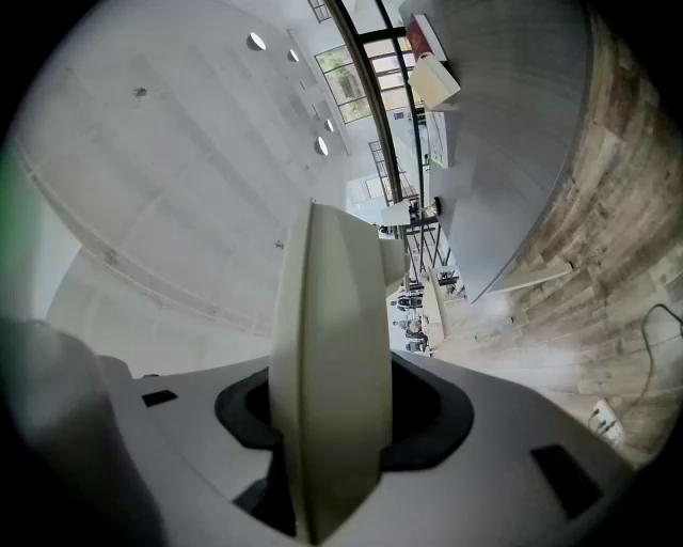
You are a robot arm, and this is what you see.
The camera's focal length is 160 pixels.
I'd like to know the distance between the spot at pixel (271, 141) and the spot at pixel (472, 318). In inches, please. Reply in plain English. As the crow flies, the spot at pixel (271, 141) to the spot at pixel (472, 318) is 248in.
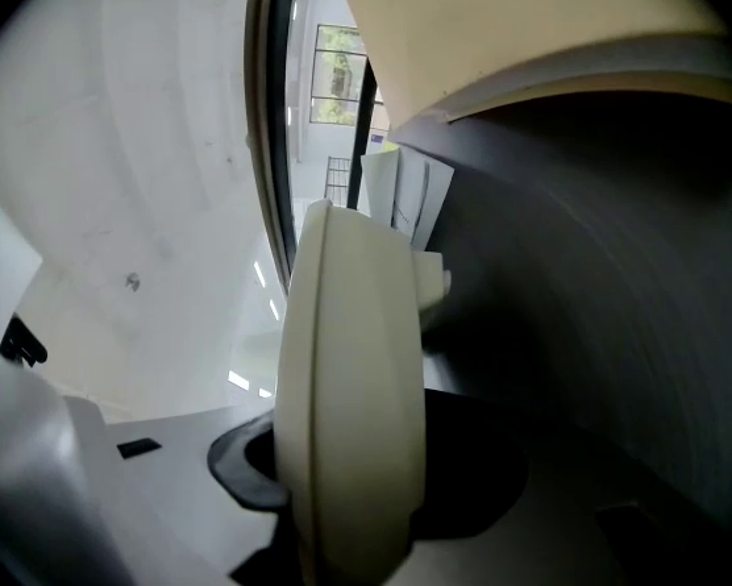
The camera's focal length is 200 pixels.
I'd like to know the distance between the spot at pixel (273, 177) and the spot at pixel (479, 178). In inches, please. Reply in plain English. As the crow flies, the spot at pixel (273, 177) to the spot at pixel (479, 178) is 19in.
